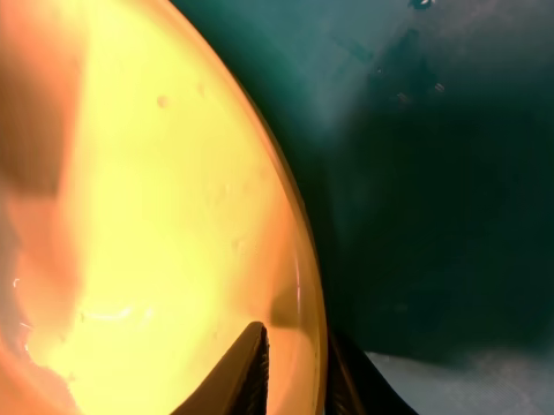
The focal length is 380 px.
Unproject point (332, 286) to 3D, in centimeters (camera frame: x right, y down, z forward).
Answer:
(1.5, 2.1, 9.9)

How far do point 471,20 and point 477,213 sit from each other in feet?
0.13

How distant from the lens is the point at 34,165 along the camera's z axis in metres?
0.13

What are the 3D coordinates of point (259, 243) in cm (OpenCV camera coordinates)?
(-0.5, 1.0, 9.9)

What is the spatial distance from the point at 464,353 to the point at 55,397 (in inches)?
6.28

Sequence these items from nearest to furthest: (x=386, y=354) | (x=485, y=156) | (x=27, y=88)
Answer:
(x=485, y=156) → (x=386, y=354) → (x=27, y=88)

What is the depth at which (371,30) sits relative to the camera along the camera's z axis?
8.0 cm

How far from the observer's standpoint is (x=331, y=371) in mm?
79

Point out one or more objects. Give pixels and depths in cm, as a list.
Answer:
- yellow-green plate (100, 208): 12.0 cm
- turquoise tray (481, 173): 7.8 cm

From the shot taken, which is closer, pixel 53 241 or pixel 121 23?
pixel 121 23

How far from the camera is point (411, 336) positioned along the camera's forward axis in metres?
0.09

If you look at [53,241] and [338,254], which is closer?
[338,254]

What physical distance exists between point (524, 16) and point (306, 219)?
0.06 meters

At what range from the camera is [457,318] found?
0.09 metres

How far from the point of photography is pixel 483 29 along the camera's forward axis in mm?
72

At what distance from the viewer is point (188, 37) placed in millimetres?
95

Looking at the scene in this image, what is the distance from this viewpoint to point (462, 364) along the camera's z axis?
0.294ft
